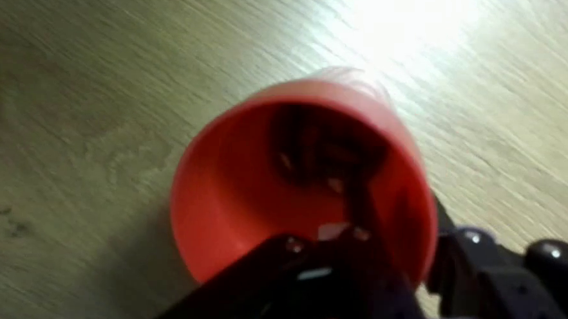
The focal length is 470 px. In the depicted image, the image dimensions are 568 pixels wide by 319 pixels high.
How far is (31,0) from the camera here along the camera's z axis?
0.747 ft

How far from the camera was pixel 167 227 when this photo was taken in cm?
23.0

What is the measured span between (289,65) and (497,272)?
161mm

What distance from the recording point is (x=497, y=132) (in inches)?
9.80

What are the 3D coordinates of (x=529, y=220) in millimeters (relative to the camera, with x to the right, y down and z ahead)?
(131, 32, 248)

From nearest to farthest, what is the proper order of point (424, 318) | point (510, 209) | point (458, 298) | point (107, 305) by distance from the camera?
point (424, 318) → point (458, 298) → point (107, 305) → point (510, 209)

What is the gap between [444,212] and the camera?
0.15 m

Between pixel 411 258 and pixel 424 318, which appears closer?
pixel 424 318

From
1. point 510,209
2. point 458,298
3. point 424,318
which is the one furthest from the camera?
point 510,209

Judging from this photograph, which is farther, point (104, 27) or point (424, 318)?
point (104, 27)

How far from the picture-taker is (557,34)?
0.836 feet

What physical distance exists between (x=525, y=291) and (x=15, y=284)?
0.22 meters

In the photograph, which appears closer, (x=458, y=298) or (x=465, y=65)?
(x=458, y=298)

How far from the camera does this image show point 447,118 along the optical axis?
24.6 cm

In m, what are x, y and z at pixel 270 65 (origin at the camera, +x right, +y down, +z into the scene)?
(-0.007, -0.047, 0.238)

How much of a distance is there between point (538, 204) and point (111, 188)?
0.22 m

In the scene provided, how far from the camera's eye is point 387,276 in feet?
0.33

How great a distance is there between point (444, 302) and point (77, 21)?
0.20 m

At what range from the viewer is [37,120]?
8.89 inches

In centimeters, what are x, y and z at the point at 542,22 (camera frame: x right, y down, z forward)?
(13.9, -7.4, 25.4)

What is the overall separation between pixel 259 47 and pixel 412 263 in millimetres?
141

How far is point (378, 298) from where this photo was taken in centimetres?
9.2

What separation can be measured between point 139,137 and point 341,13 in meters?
0.12
